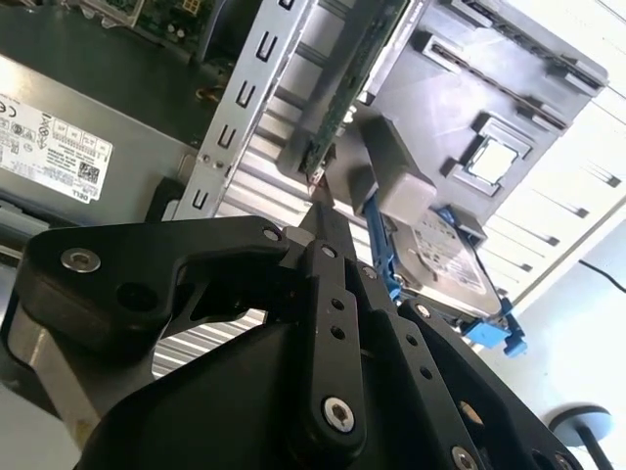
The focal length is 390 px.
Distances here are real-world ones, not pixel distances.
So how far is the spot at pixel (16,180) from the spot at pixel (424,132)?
30.3 centimetres
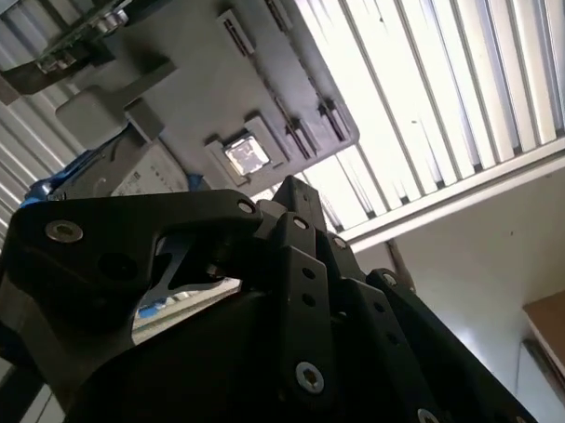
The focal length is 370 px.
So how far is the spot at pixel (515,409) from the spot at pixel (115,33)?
35.8 centimetres
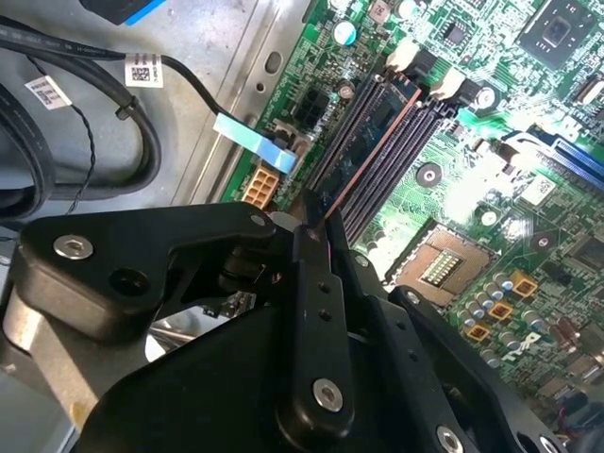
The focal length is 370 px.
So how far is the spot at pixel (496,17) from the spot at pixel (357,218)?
9.7 centimetres
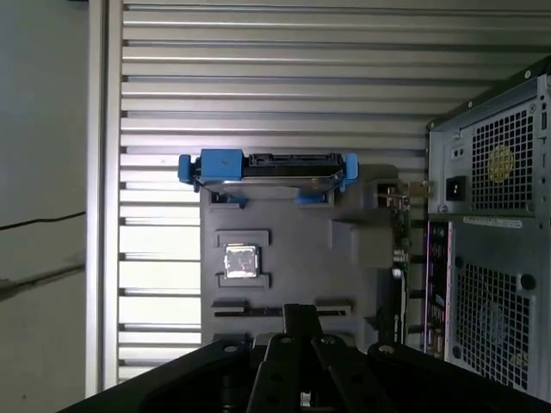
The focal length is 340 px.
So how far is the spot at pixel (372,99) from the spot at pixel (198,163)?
24.0 centimetres
